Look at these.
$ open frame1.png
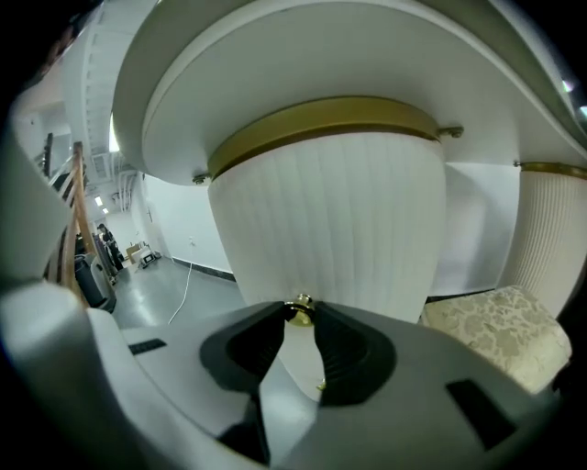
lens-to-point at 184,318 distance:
755 mm
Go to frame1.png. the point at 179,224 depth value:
1353 mm
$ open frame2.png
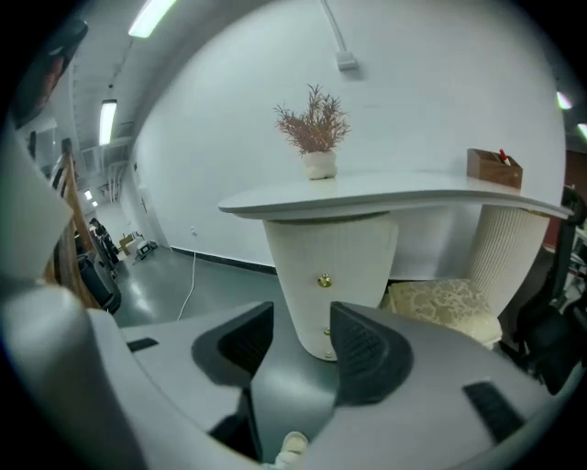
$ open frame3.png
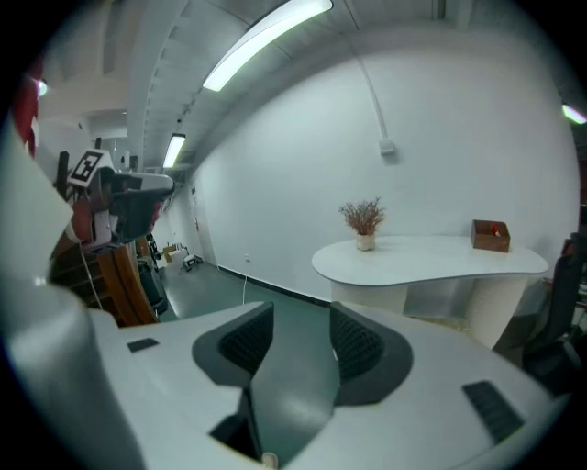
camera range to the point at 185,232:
3822 mm
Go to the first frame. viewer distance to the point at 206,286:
1115 mm
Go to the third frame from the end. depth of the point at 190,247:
1395 mm
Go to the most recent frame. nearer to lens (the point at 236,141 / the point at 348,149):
The point at 348,149
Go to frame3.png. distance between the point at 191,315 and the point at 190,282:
1113 mm
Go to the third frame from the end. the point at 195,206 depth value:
1071 mm
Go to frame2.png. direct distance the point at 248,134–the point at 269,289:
1087 mm
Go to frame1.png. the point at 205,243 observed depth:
1192 mm
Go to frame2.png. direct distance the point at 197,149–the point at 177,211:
920 mm
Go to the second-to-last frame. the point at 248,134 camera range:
716 mm
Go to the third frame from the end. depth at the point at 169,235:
1639 mm
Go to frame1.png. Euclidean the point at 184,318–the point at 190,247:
905 mm
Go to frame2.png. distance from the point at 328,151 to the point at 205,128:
1049 mm
